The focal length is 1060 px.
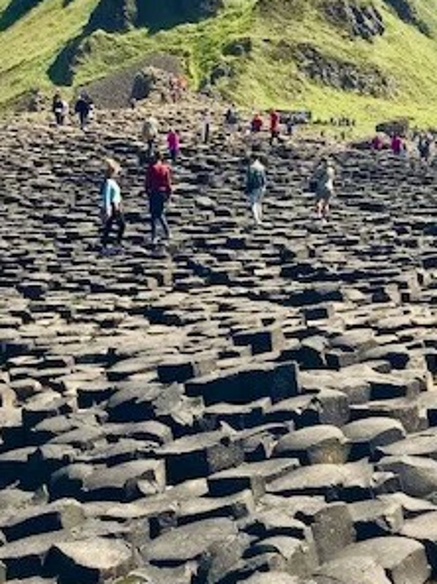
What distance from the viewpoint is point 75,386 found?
12.5 meters

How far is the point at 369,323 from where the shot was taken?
14555mm

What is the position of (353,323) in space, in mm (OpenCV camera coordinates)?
(1878, 439, 14710)

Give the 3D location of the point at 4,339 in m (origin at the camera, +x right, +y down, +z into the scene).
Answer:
(-3.07, 0.68, 15.37)

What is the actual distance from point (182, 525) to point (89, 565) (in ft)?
3.35

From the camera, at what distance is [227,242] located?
2476 cm

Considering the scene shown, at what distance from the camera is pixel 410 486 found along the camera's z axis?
7.95 metres

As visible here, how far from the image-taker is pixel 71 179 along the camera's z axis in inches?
1473

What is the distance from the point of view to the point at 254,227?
2696 centimetres

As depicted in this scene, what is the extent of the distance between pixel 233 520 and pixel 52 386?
5538mm

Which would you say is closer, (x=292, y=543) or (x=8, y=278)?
(x=292, y=543)

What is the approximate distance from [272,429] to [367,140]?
4574 cm

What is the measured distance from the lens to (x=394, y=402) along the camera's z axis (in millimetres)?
9837

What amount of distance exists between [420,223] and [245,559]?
74.4 feet

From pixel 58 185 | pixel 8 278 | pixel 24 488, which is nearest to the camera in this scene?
pixel 24 488

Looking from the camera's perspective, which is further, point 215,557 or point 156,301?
point 156,301

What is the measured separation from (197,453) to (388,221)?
2103 centimetres

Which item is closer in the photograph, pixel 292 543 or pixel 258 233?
pixel 292 543

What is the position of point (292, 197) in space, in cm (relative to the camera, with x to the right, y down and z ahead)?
(242, -308, 3470)

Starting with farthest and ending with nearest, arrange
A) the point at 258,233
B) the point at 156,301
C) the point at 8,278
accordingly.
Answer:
the point at 258,233 > the point at 8,278 > the point at 156,301

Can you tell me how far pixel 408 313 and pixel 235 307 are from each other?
3120 mm

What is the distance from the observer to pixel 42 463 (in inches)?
368

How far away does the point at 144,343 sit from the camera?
47.4ft
